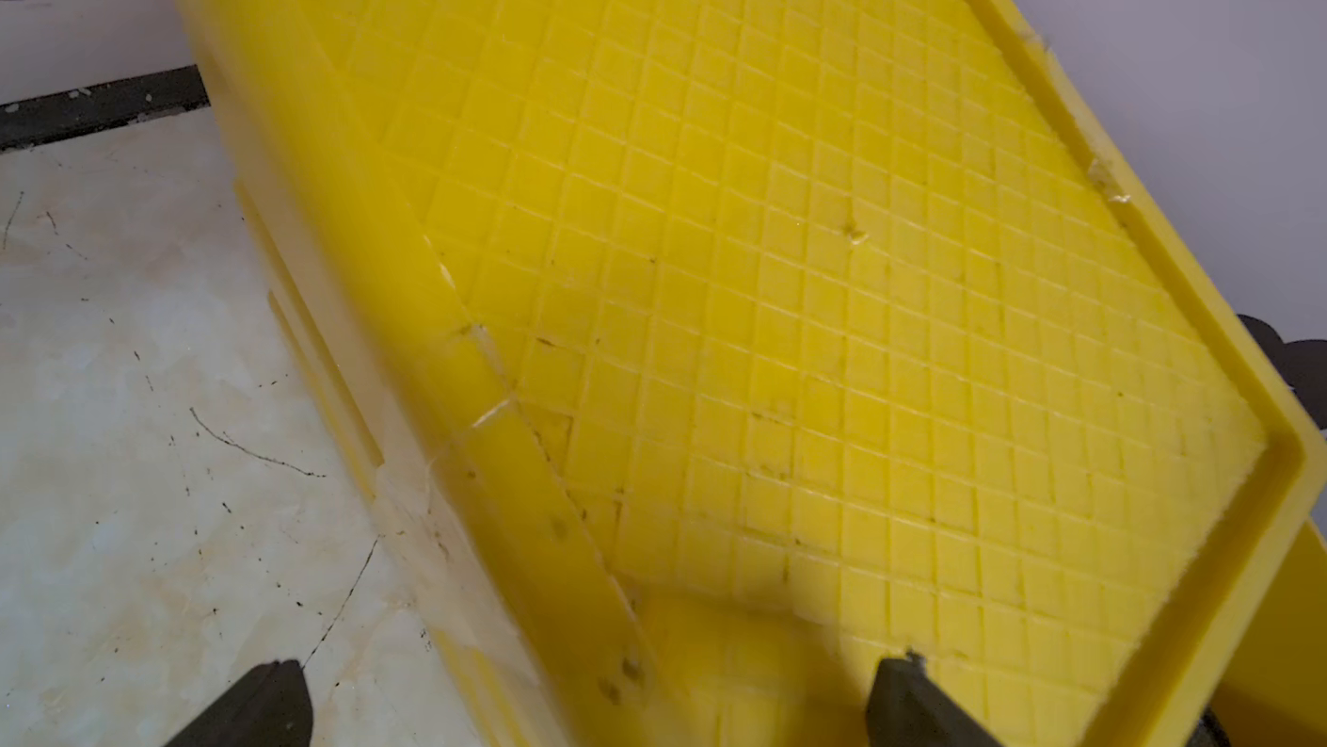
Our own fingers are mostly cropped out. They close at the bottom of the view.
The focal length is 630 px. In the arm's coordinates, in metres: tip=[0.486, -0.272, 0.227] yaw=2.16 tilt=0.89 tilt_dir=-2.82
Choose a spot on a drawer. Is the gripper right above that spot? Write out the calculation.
Drawer: pixel (787, 239)
Going straight down, the gripper lands at: (574, 698)
Error right in the picture ≈ 0.039 m
Error up in the picture ≈ 0.073 m
Picture right, in the arm's axes = (cos(yaw), sin(yaw)) = (cos(2.16), sin(2.16)) = (-0.556, 0.831)
Picture up, in the arm's axes = (-sin(yaw), cos(yaw)) = (-0.831, -0.556)
Move = error right × picture right + error up × picture up = 0.039 × (-0.556, 0.831) + 0.073 × (-0.831, -0.556) = (-0.082, -0.008) m
Target = tip + move = (0.486, -0.272) + (-0.082, -0.008) = (0.404, -0.280) m
Length of the move = √((-0.082)² + (-0.008)²) = 0.082 m
Lined up (within 0.02 m)? 0.082 ≥ 0.02, so no
